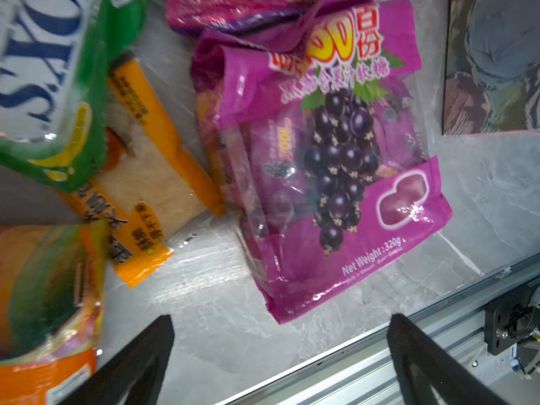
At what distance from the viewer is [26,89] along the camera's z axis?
10.4cm

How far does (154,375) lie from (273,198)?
0.078 meters

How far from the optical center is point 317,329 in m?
0.206

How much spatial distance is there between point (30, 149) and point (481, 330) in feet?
1.522

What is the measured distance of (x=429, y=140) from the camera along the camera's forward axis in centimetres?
21.0

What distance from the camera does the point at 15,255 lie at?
113mm

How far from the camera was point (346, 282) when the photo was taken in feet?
0.401

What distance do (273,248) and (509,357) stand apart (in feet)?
1.440

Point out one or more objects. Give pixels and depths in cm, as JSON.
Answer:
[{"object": "purple grape bag", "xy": [334, 182], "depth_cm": 12.0}, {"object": "blurred orange pouch", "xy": [29, 291], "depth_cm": 11.3}]

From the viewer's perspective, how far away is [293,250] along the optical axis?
0.369 ft

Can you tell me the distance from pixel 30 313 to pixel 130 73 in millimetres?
120

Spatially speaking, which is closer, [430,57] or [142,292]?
[142,292]

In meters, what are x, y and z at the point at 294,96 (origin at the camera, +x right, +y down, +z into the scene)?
(0.012, -0.048, 0.108)

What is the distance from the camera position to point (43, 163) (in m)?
0.113

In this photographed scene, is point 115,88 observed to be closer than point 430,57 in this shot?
Yes

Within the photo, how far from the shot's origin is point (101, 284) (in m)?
0.129

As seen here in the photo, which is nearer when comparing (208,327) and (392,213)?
(392,213)

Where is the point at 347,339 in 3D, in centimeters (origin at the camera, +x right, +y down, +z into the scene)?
(7.6, 12.4, 21.8)
